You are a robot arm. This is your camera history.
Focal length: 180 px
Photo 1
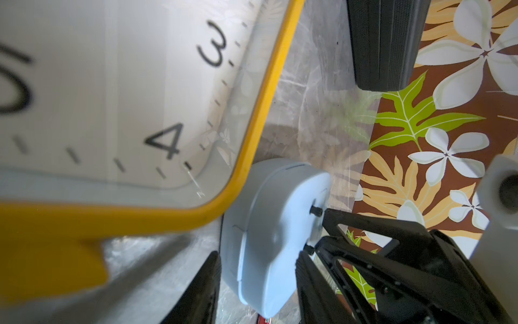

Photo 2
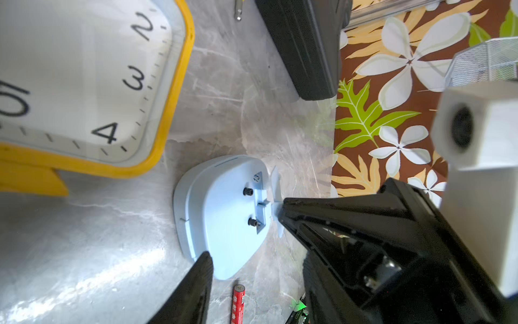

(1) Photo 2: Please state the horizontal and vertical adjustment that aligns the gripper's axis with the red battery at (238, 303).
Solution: left: 2.3 cm, down: 14.8 cm
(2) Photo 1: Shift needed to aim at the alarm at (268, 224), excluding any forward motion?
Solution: right: 0.6 cm, up: 1.6 cm
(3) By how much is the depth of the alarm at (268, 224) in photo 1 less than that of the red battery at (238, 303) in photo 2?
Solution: 11.7 cm
